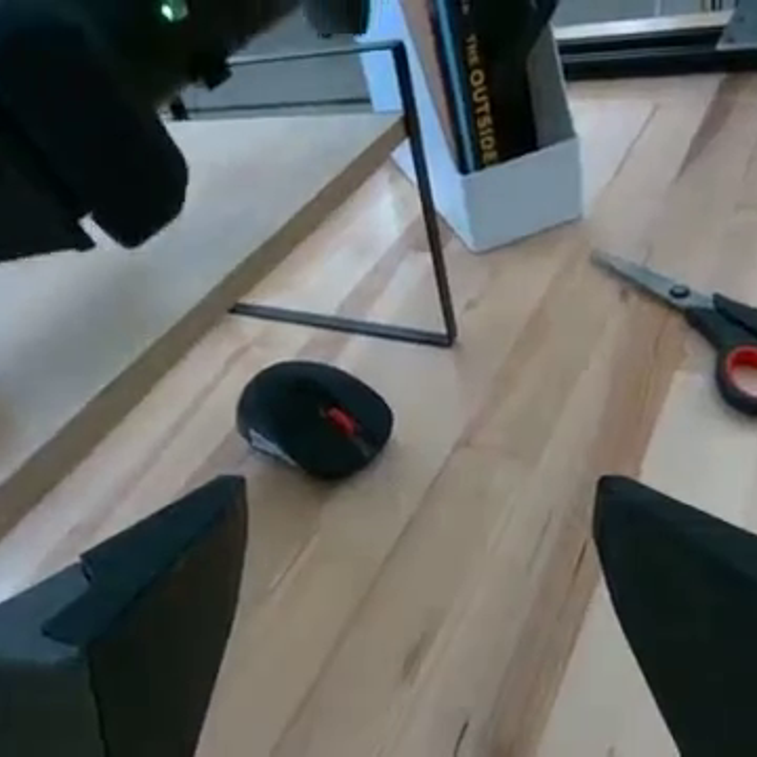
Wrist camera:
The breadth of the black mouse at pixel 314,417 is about 62 millimeters.
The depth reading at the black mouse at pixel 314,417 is 371 millimeters.
